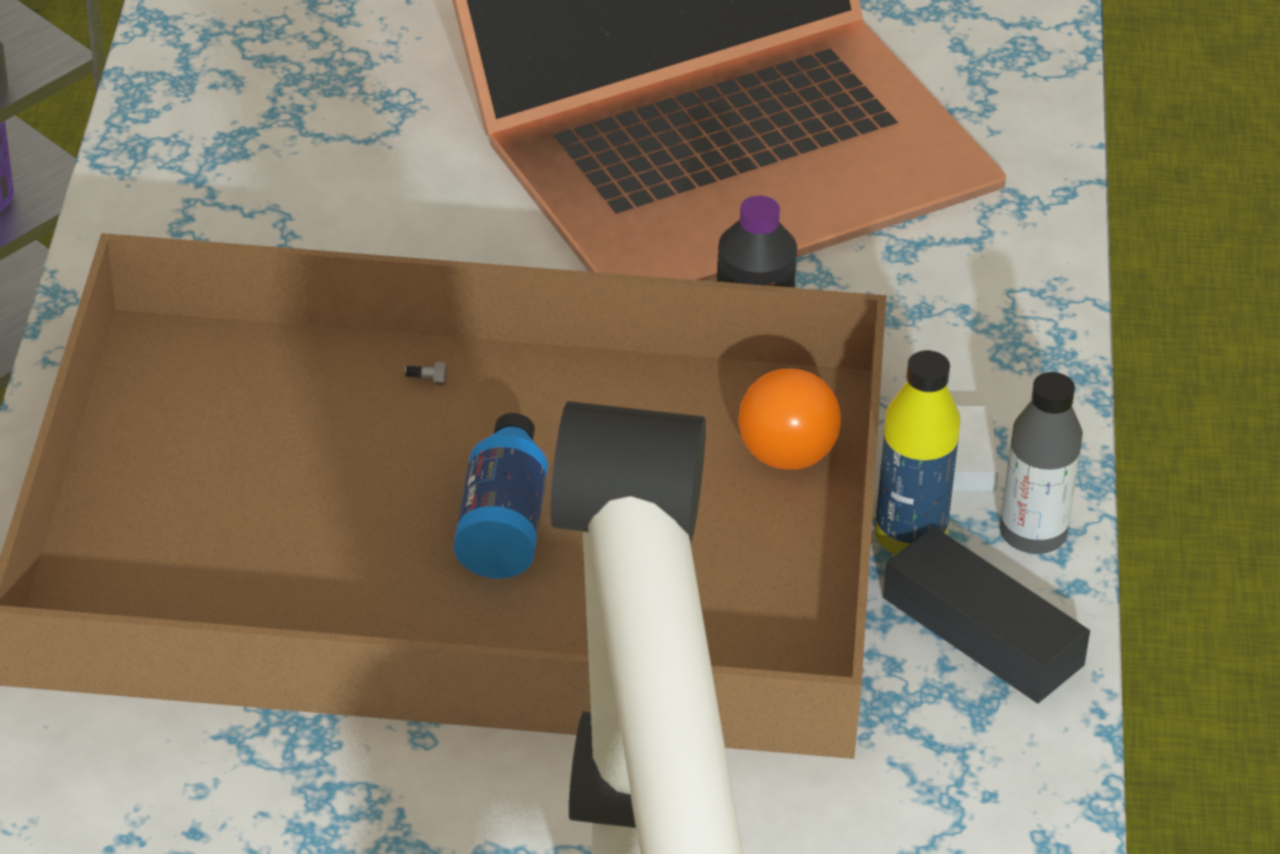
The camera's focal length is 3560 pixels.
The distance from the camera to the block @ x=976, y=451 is 8.7ft.
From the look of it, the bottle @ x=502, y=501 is 8.3ft from the camera.
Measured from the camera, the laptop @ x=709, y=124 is 9.6ft away.
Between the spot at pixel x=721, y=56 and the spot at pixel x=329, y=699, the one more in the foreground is the spot at pixel x=329, y=699.
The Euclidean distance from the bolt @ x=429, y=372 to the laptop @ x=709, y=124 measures 1.2ft.
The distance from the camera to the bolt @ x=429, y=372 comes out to 8.9ft.
